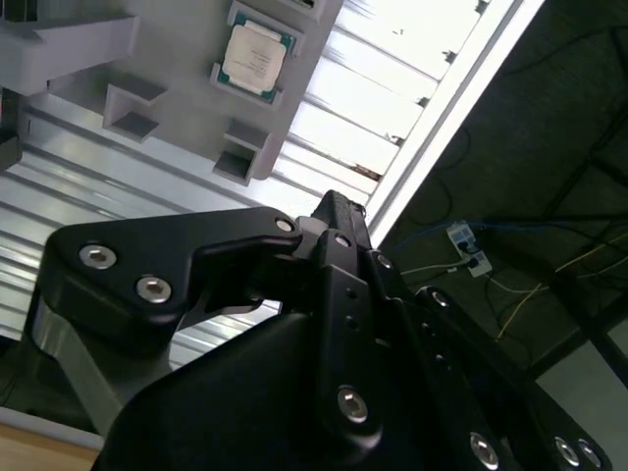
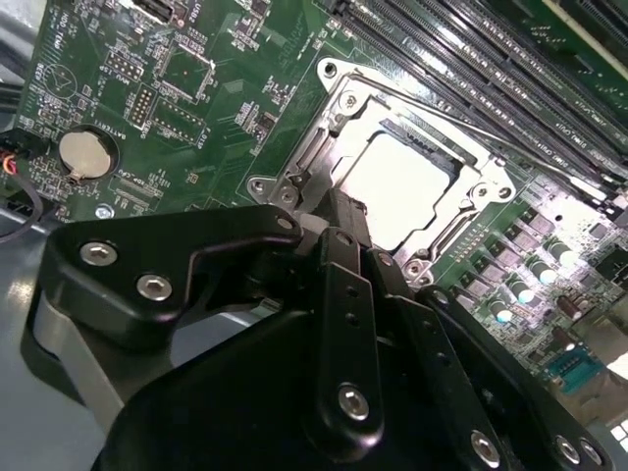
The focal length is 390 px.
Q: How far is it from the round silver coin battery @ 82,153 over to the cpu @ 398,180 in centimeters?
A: The distance separating the round silver coin battery @ 82,153 and the cpu @ 398,180 is roughly 13.0 centimeters.
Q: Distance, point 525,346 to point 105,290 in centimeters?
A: From point 525,346 to point 105,290 it is 22.7 centimeters.
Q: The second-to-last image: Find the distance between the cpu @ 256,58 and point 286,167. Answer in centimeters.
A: Taking depth into account, the cpu @ 256,58 and point 286,167 are 10.3 centimeters apart.
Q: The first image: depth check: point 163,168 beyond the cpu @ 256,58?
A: yes
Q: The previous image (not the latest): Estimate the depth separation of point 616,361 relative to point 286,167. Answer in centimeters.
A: Relative to point 286,167, point 616,361 is further back by 70.4 centimeters.
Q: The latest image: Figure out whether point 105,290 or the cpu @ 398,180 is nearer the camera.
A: For the cpu @ 398,180 versus point 105,290, closer to the camera is point 105,290.
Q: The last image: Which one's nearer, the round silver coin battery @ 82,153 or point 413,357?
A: Looking at the round silver coin battery @ 82,153 and point 413,357, what sits nearer the lens is point 413,357.
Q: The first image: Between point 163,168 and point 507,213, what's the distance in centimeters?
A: Straight-line distance, point 163,168 to point 507,213: 120.9 centimeters.
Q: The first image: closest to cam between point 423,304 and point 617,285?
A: From the camera's viewpoint, the closer of point 423,304 and point 617,285 is point 423,304.
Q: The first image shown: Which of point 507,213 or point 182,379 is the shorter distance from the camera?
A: Comparing how far point 507,213 and point 182,379 are from the camera, the nearer is point 182,379.
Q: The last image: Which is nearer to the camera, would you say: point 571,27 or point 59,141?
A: Looking at point 571,27 and point 59,141, the camera sits closer to point 571,27.
